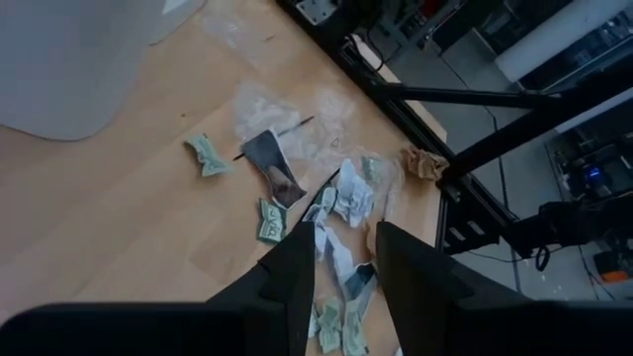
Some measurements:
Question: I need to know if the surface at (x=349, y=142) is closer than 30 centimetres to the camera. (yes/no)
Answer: No.

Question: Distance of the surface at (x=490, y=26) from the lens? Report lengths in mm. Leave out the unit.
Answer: 4631

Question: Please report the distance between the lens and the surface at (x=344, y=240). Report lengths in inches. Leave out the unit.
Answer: 15.6

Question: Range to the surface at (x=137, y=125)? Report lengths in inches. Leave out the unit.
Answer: 11.7

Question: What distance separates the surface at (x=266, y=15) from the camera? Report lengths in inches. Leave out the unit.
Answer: 21.1

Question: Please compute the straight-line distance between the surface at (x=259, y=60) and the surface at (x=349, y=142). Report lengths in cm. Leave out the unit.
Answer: 18.2

